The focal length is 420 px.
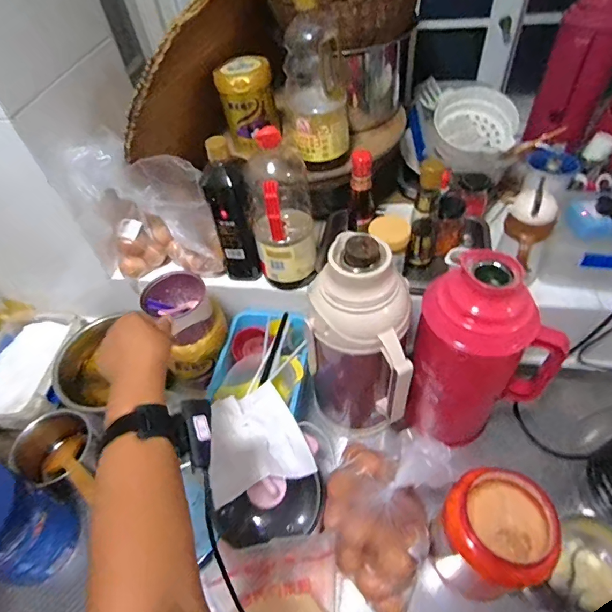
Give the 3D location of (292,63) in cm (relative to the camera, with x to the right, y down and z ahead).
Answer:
(-2.1, -37.6, 64.6)

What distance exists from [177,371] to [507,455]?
616 millimetres

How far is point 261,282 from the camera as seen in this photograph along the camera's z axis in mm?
797

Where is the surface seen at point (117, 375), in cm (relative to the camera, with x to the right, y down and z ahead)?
(-18.7, 6.9, 41.3)

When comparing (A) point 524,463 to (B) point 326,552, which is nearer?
(B) point 326,552

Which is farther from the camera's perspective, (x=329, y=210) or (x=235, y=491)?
(x=329, y=210)

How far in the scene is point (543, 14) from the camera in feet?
2.823

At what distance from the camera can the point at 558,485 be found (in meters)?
0.692

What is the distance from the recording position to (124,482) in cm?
32.6

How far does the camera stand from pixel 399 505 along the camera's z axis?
1.843 ft

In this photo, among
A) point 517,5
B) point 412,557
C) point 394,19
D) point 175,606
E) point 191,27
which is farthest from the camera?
point 517,5

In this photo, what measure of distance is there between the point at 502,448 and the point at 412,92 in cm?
78.0

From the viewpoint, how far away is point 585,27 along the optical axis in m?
0.729

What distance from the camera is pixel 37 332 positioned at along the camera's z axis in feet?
3.101

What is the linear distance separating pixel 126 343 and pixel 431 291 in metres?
0.402

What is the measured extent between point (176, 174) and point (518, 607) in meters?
0.878

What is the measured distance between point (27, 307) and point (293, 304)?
0.641m

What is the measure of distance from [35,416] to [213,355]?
0.382 metres

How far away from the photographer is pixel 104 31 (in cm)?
76.7

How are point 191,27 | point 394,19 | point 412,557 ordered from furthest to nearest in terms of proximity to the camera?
point 191,27 > point 394,19 > point 412,557

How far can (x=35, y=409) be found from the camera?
80.5cm

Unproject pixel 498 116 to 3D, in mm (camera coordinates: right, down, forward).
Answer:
(382, -376, 826)
